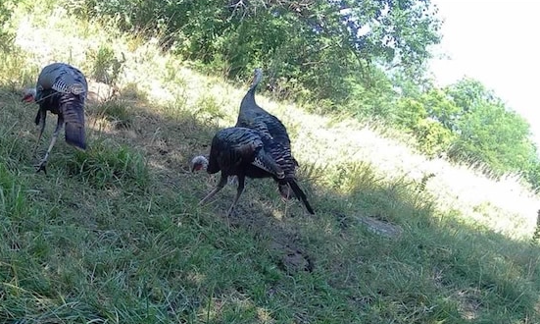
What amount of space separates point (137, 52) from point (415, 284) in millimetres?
5359

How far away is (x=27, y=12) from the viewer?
26.1 feet

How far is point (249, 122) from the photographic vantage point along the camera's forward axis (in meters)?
5.19

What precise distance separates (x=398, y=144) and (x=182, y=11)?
14.2ft

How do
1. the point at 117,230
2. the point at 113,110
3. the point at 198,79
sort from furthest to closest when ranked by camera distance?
the point at 198,79 → the point at 113,110 → the point at 117,230

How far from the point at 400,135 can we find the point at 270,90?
289 centimetres

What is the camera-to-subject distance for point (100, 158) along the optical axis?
15.6 ft

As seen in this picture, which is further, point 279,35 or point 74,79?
point 279,35

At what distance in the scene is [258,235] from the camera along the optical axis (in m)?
4.82

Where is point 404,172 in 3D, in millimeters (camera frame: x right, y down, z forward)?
(1913, 147, 8329)

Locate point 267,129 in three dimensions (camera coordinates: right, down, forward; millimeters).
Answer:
(-26, -284, 5021)

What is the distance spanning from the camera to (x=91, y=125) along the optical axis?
222 inches

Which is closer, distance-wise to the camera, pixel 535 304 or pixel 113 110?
pixel 535 304

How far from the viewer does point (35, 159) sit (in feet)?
15.5

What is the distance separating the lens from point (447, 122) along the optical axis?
77.8 ft

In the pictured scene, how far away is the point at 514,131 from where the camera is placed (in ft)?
72.2

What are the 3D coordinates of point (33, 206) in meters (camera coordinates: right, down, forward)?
(-1.61, 0.30, 3.92)

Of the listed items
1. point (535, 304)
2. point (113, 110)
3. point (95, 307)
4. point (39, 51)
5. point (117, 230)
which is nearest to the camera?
point (95, 307)

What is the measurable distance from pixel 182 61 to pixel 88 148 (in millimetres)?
4637

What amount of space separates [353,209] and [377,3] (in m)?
7.30

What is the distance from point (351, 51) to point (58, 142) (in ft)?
28.4

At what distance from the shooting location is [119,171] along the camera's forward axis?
4.83 m

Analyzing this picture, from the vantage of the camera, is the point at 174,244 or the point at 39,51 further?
the point at 39,51
